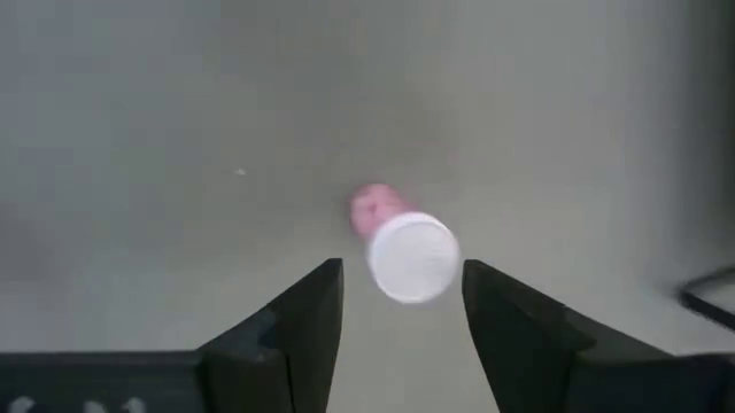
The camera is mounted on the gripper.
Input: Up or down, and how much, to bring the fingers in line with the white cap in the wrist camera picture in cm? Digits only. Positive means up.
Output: +0.9
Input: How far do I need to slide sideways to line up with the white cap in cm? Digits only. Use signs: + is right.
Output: +0.6
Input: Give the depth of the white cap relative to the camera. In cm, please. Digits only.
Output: 10.0
